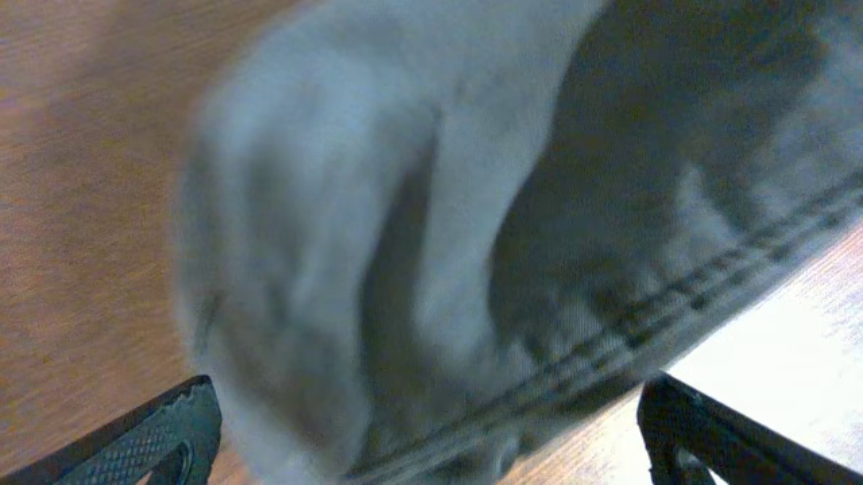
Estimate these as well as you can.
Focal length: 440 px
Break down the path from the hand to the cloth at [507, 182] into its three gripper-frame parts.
right 3.7 cm, up 0.4 cm, forward 13.6 cm
